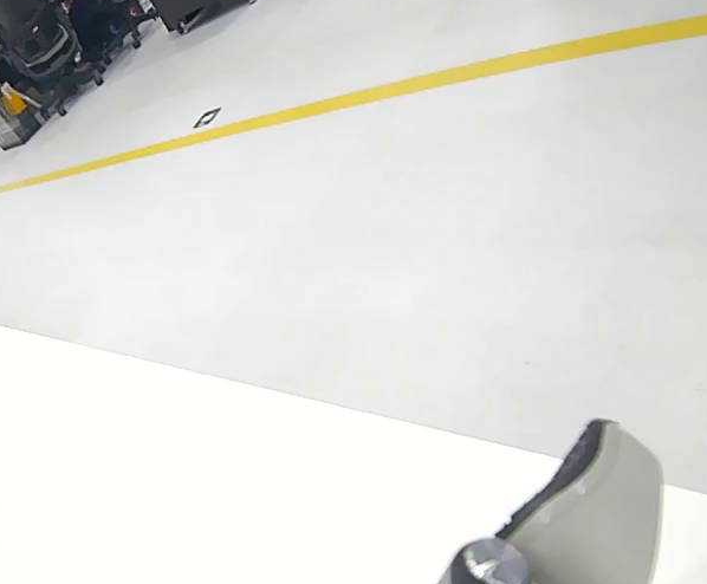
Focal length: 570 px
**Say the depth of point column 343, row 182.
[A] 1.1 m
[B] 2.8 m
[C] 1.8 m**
C

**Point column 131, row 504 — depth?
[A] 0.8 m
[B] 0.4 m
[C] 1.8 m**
B

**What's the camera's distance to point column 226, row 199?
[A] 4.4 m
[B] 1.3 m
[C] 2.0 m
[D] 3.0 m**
C

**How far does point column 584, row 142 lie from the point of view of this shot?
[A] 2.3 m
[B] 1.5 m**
B

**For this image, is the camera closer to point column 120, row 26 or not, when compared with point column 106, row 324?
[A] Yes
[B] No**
B

